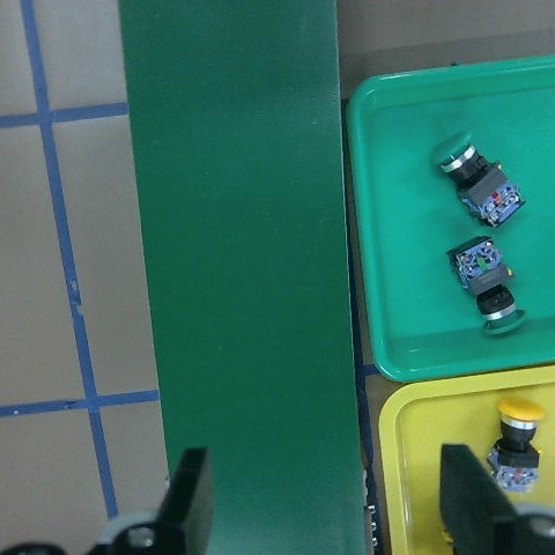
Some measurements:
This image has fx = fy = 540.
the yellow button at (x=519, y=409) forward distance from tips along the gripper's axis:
29.5 centimetres.
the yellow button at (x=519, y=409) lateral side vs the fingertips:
Right.
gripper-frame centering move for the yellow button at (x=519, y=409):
18.9 centimetres right and 8.9 centimetres down.
